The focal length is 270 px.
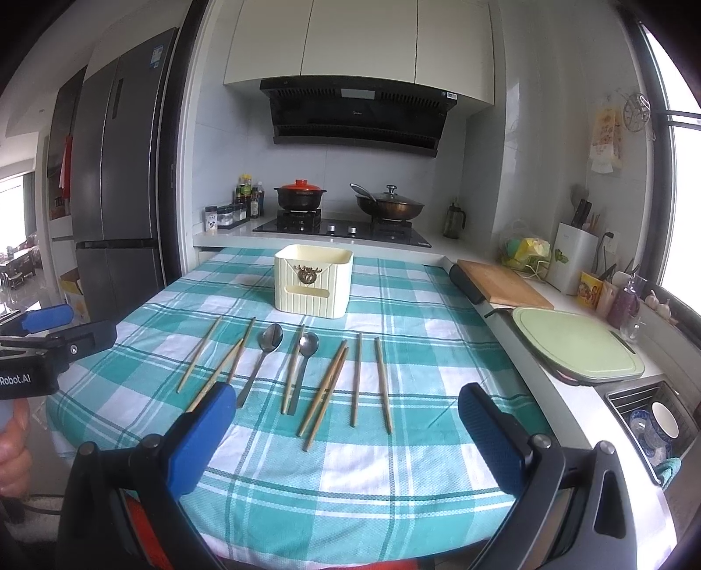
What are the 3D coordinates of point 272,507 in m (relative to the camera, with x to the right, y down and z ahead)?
(-0.076, 0.211, 0.213)

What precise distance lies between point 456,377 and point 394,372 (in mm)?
114

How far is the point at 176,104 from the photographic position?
675 mm

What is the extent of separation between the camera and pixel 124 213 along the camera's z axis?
2.914 feet

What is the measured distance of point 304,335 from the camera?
18.82 inches

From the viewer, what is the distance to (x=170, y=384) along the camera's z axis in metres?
0.345

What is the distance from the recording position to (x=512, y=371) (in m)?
0.445

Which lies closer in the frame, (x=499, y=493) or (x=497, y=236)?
(x=499, y=493)

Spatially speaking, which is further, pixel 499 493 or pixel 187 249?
pixel 187 249

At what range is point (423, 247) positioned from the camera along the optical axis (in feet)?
3.425

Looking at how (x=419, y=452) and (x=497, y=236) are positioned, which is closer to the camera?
(x=419, y=452)

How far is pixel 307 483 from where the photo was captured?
9.63 inches

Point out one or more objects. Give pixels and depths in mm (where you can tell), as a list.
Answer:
- green cutting board (574, 342): 416 mm
- wooden board (504, 281): 705 mm
- cream ribbed utensil holder (313, 281): 554 mm
- teal checked tablecloth (351, 482): 250 mm
- sink (653, 421)

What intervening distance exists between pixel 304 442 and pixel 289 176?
145.1 cm

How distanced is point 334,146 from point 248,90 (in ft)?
1.929

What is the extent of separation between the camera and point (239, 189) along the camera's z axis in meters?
1.269

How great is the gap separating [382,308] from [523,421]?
41.4cm

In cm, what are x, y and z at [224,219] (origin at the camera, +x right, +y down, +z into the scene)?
(-54.9, -37.8, 108.4)
